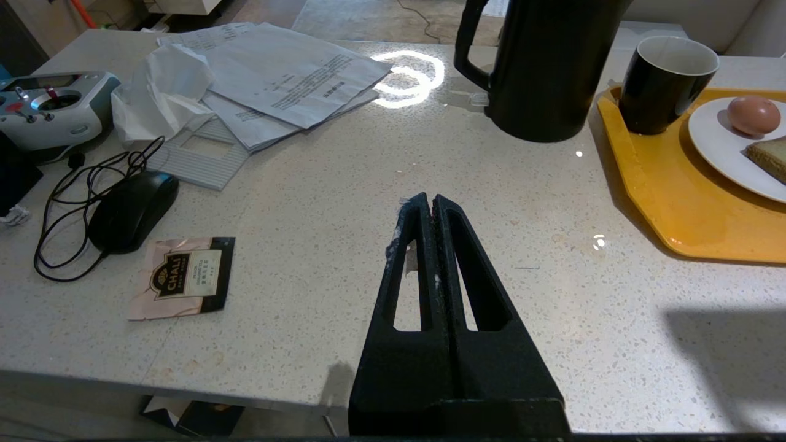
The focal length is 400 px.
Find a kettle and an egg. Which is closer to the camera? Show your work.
Kettle: at (557, 34), depth ≈ 42.5 cm
Egg: at (754, 114), depth ≈ 48.9 cm
Compare the depths: 42.5 < 48.9
Closer to the camera: kettle
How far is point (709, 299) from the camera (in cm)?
37.8
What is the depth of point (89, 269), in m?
0.420
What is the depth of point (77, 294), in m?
0.404
